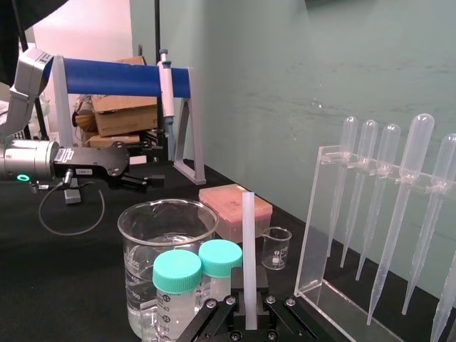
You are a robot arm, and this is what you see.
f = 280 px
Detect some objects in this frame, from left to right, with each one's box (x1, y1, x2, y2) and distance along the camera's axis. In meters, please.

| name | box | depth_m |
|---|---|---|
| cardboard box | [88, 135, 140, 148] | 1.762 |
| cardboard box | [92, 56, 157, 137] | 1.811 |
| small glass beaker | [118, 200, 218, 338] | 0.305 |
| centrifuge tube with teal cap | [152, 249, 202, 342] | 0.185 |
| centrifuge tube with teal cap | [199, 239, 242, 306] | 0.207 |
| pink plastic box | [199, 184, 272, 243] | 0.481 |
| small glass beaker | [261, 227, 292, 270] | 0.382 |
| clear acrylic rack | [295, 145, 456, 342] | 0.317 |
| plastic transfer pipette | [327, 116, 358, 257] | 0.273 |
| plastic transfer pipette | [341, 120, 378, 267] | 0.254 |
| white micropipette | [356, 124, 400, 281] | 0.233 |
| plastic transfer pipette | [367, 114, 434, 325] | 0.208 |
| plastic transfer pipette | [402, 134, 456, 315] | 0.204 |

